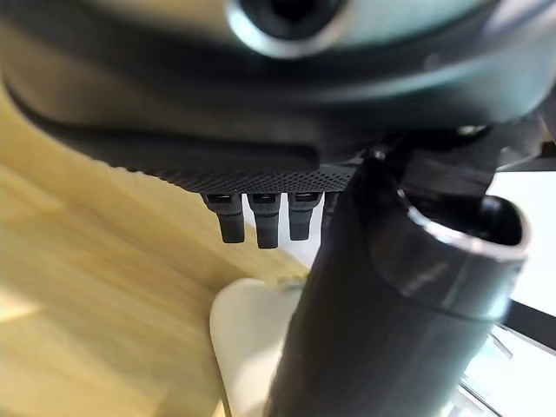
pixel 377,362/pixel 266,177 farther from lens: pixel 266,177
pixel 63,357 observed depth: 16.6 centimeters
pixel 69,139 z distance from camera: 5.7 centimeters
